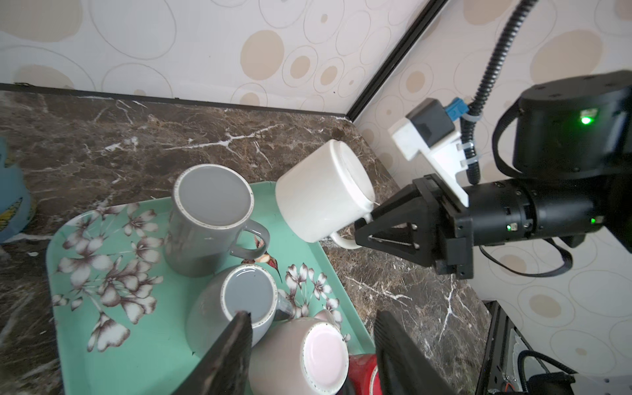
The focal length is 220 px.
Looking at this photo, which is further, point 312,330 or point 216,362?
point 312,330

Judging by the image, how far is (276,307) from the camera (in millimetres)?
215

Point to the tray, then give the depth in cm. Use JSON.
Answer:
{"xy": [153, 358], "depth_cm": 21.8}

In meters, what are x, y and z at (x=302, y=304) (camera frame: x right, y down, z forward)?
(-0.015, 0.150, 0.329)

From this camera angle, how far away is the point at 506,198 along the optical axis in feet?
0.649

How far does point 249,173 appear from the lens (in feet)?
1.360

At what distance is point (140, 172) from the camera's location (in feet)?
1.019

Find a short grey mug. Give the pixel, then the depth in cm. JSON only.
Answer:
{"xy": [239, 304], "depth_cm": 19.1}

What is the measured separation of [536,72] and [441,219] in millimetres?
586

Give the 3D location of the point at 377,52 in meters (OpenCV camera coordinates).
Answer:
(0.193, -0.409, 0.666)

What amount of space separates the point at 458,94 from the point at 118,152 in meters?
0.782

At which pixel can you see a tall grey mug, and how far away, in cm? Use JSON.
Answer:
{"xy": [208, 218], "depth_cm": 20.5}

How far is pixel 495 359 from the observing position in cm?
50.2

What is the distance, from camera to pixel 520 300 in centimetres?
61.4

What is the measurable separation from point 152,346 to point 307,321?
158 mm

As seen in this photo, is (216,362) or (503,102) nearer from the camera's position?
(216,362)

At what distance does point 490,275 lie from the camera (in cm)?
65.3

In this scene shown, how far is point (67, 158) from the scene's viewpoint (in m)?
0.273

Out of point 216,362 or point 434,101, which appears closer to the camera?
point 216,362

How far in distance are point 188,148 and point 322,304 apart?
0.327 meters
